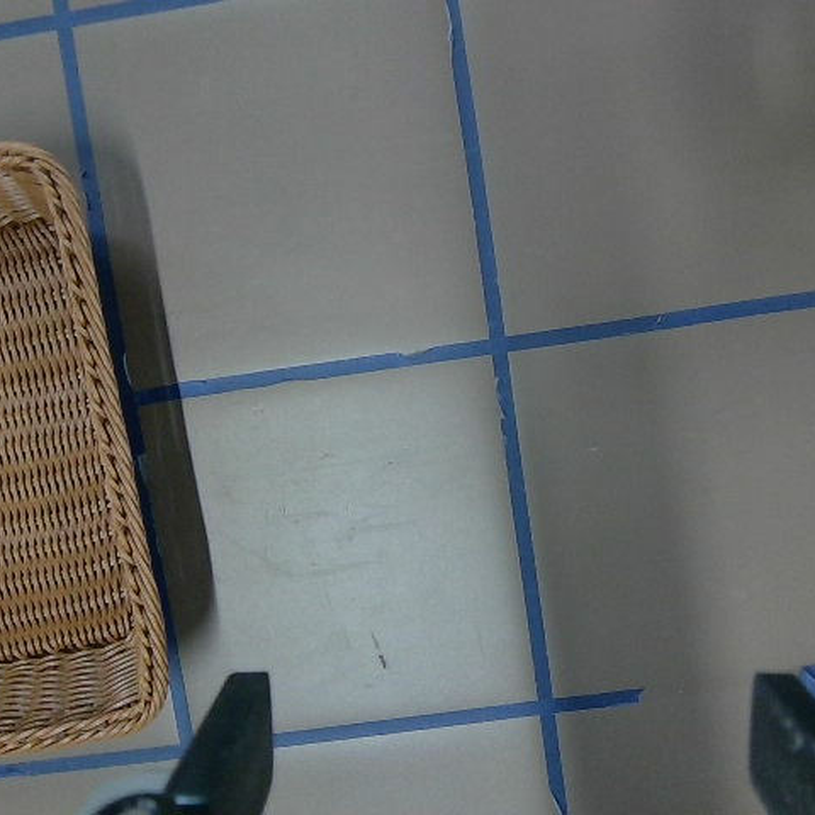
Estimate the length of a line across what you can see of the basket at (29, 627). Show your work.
Actual size ≈ 33.8 cm
Edge pixels: (31, 148), (31, 749)
Size in the image = 749 - 148 = 601 px
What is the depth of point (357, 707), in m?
0.518
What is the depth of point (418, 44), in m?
0.480
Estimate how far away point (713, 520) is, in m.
0.500
